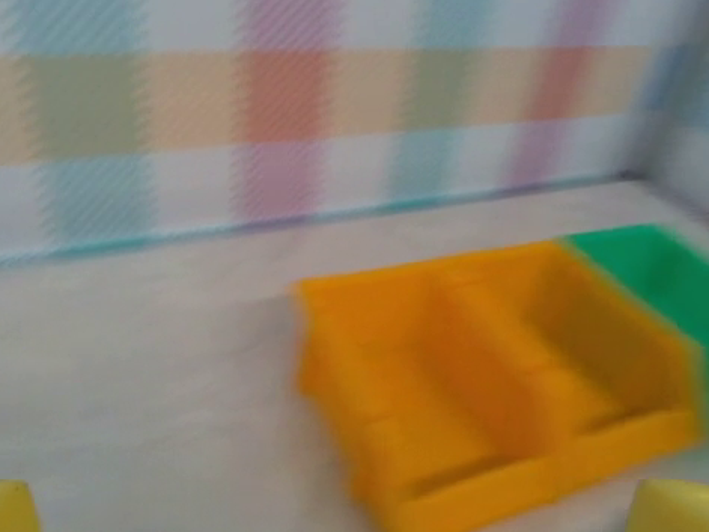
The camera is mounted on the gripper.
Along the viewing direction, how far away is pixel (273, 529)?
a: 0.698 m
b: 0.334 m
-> b
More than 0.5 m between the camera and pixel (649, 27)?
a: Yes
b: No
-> a
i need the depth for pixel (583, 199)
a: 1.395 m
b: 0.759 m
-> b
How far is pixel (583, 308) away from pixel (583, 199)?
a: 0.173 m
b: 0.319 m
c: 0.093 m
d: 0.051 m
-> b
